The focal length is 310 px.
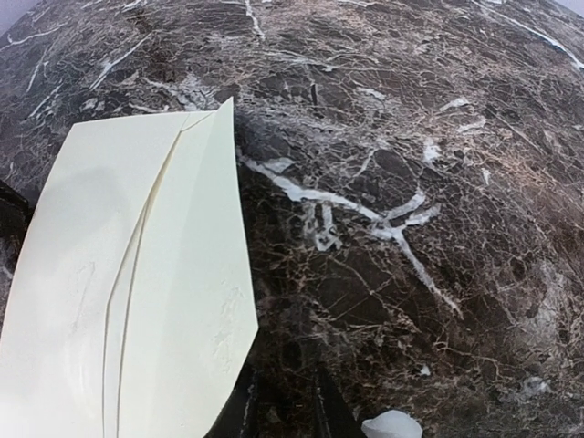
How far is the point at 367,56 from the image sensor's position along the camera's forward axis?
0.17 m

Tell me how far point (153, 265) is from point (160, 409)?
2.40 inches

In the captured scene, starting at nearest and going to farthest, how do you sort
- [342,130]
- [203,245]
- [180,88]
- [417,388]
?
[417,388]
[203,245]
[342,130]
[180,88]

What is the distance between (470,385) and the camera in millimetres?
96

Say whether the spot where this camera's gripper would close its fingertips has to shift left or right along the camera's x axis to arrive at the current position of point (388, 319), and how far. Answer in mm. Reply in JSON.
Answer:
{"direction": "right", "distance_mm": 40}

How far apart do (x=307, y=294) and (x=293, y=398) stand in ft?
0.14

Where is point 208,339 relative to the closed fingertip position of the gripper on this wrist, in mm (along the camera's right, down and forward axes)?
(-29, -6, 17)

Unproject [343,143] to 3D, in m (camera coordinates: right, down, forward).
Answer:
(0.029, -0.036, 0.145)

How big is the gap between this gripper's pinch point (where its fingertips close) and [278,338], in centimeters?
2.1

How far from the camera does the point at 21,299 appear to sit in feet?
0.42

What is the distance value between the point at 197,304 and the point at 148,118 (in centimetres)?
11.6

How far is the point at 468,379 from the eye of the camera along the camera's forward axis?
0.10m

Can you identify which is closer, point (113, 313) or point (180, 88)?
point (113, 313)

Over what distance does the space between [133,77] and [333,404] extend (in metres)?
0.23

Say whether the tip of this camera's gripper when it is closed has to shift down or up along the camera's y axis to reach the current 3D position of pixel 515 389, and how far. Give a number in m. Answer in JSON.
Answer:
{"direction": "down", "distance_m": 0.018}

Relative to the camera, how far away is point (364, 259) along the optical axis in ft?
0.40

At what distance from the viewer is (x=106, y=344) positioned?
4.47 inches

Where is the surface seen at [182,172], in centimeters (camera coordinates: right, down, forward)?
(-4.9, -2.3, 14.6)

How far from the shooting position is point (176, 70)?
18.5 cm

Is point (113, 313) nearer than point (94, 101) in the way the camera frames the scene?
Yes

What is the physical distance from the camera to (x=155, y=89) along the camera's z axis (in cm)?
18.0

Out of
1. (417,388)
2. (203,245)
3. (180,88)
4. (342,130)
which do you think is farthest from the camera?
(180,88)

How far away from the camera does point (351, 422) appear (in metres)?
0.06

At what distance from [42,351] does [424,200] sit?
0.20m

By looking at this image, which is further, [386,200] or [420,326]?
[386,200]

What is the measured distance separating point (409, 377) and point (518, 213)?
92mm

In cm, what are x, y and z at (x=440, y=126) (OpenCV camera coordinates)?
(8.2, -4.9, 14.5)
